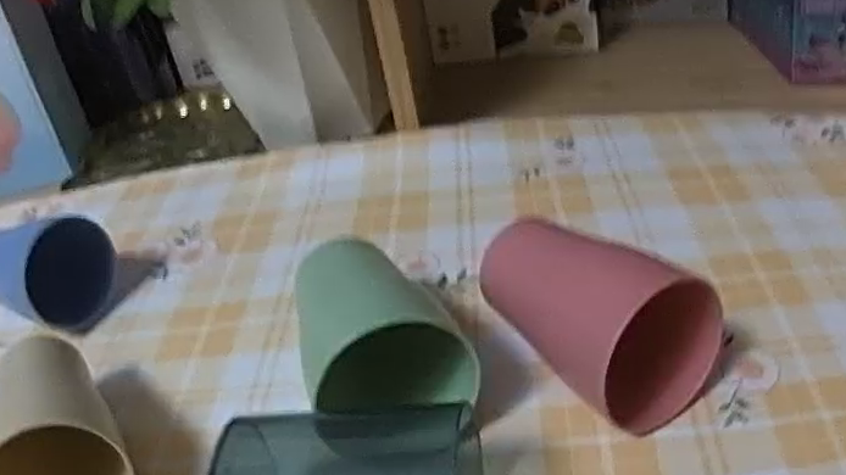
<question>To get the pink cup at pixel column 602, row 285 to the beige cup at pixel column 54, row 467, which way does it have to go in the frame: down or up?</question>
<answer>down</answer>
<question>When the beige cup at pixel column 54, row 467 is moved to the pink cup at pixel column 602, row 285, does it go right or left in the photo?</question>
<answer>right</answer>
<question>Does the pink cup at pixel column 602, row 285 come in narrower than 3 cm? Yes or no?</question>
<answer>no</answer>
